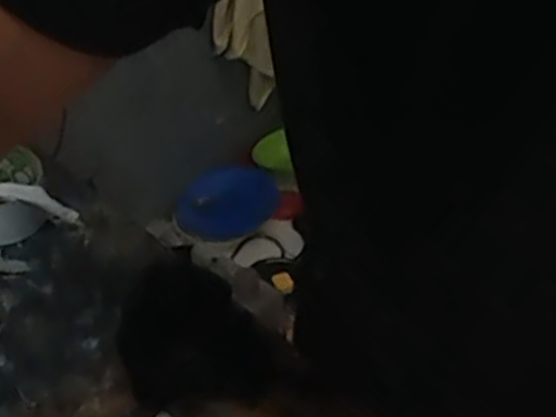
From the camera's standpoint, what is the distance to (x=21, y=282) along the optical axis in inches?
25.02

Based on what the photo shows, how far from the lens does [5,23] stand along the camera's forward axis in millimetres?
262

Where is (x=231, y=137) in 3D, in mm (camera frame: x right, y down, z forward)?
(-105, -160, 1770)

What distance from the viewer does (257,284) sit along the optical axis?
0.705 meters

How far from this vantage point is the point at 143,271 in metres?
0.665

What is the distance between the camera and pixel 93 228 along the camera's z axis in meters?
0.696

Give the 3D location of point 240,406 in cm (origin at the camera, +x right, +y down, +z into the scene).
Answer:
(-2.8, 14.6, 58.2)

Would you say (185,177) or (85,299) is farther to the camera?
(185,177)

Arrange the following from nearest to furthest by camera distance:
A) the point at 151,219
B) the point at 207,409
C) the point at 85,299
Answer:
the point at 207,409 < the point at 85,299 < the point at 151,219

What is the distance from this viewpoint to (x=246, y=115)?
5.834 feet

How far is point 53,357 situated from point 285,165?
1255 mm

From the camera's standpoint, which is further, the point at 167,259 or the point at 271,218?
the point at 271,218

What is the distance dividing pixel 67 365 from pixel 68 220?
0.141 m

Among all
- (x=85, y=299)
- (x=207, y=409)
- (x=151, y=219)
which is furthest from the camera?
(x=151, y=219)

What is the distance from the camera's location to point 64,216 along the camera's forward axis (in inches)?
26.51

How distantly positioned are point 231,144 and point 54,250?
1123 mm

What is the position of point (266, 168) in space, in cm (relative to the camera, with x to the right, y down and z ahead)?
(-2.7, -9.1, 180.2)

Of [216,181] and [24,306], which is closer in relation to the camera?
[24,306]

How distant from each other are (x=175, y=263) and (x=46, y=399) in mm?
164

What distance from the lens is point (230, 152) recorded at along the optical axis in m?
1.776

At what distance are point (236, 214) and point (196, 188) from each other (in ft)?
0.339

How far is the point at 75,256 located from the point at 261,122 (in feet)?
3.881

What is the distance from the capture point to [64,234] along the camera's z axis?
685 millimetres
